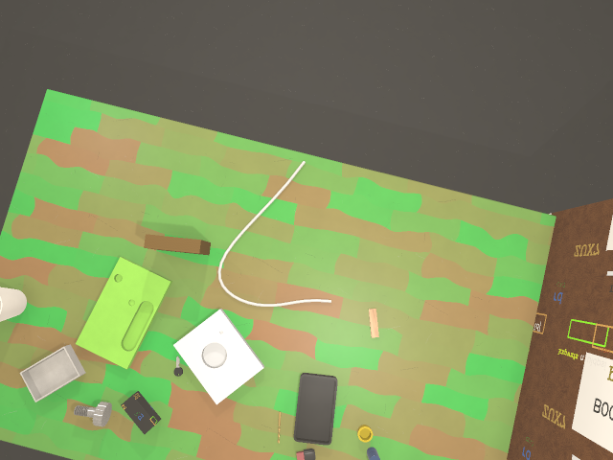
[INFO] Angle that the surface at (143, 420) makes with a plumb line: 90°
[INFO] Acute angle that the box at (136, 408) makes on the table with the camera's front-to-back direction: 41°
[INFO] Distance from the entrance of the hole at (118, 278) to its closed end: 0.9 centimetres
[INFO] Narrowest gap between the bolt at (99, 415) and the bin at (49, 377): 5.1 centimetres
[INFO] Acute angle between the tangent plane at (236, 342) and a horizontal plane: 1°
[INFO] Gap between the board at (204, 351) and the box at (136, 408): 11.8 centimetres
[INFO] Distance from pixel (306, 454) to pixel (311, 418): 7.3 centimetres
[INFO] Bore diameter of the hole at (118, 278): 1.8 centimetres
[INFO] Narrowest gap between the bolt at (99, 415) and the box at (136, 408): 2.9 centimetres
